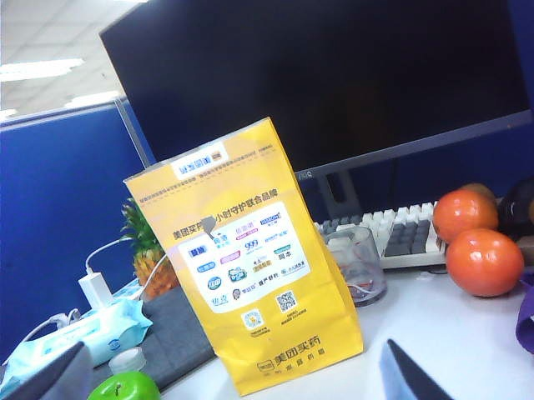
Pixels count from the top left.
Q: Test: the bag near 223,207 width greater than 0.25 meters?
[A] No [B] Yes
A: A
